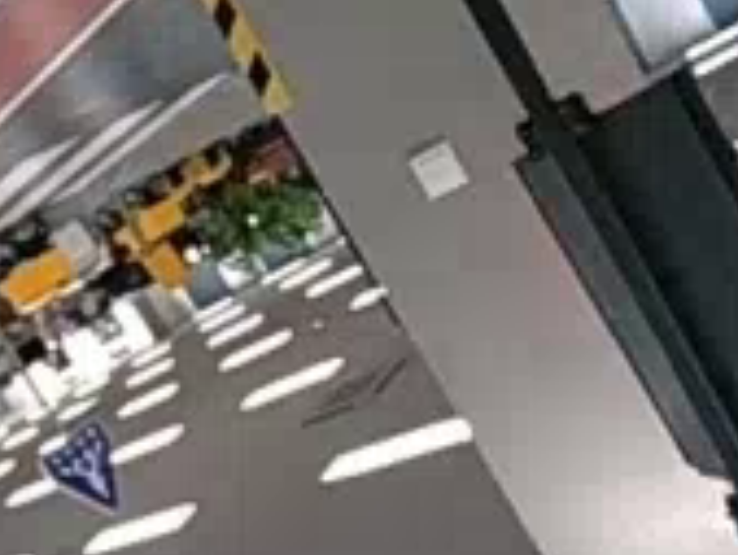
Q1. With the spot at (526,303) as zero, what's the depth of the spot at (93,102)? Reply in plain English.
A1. The spot at (93,102) is more remote from the camera than the spot at (526,303) by 8.3 feet.

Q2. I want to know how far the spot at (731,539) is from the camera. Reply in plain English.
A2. The spot at (731,539) sits 8.5 feet from the camera.

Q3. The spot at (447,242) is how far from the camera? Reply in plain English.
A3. From the look of it, the spot at (447,242) is 8.6 feet from the camera.

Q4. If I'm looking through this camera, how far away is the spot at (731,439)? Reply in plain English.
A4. From the lens, the spot at (731,439) is about 5.5 feet away.

